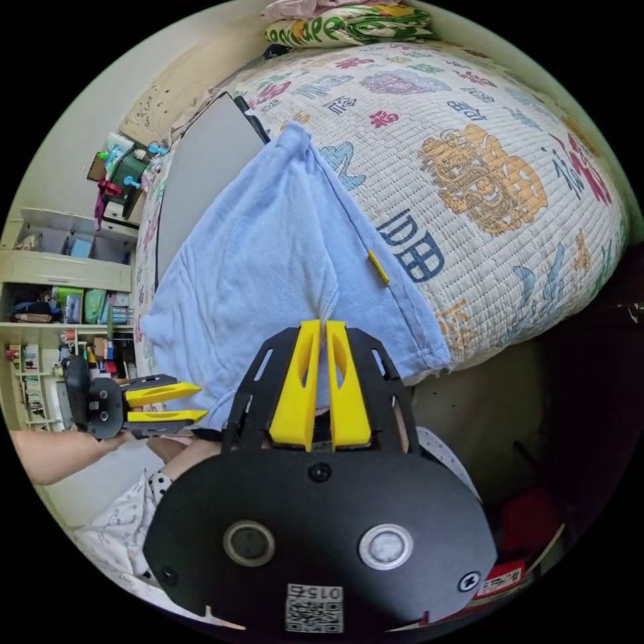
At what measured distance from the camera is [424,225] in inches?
6.42

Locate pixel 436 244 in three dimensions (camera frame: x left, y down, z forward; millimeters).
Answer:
(-112, -82, 158)

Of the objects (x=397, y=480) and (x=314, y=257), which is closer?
(x=397, y=480)

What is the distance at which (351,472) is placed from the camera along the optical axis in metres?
0.044

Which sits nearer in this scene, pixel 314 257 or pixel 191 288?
pixel 314 257

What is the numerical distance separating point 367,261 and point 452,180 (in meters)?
0.145

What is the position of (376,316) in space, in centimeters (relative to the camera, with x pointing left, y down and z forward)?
(-5.0, -1.0, 17.2)

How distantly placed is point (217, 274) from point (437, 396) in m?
0.696

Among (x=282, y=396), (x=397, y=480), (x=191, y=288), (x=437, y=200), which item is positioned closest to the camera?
(x=397, y=480)

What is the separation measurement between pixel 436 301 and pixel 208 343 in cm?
29.4

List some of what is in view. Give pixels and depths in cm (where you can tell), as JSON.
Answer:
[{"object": "quilted bedspread", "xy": [510, 175]}, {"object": "grey panel", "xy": [201, 168]}, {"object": "light blue hoodie", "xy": [268, 268], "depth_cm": 19.9}]

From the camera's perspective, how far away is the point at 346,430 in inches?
2.40

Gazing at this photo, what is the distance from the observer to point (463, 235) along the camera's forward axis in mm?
144

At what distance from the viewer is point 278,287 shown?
196 millimetres

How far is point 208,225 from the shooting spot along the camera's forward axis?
241 mm

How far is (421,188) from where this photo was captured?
0.161m

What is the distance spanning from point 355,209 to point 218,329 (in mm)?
226

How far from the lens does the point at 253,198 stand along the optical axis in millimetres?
204
